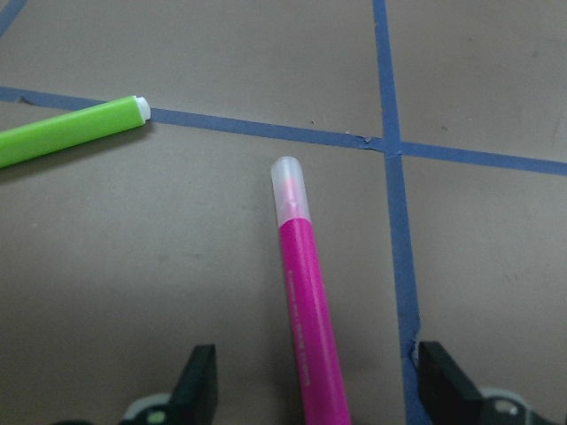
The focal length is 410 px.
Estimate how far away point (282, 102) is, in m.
0.243
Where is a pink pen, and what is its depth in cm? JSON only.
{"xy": [323, 396], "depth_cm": 14.6}
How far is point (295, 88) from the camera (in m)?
0.250
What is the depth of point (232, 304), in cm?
17.5
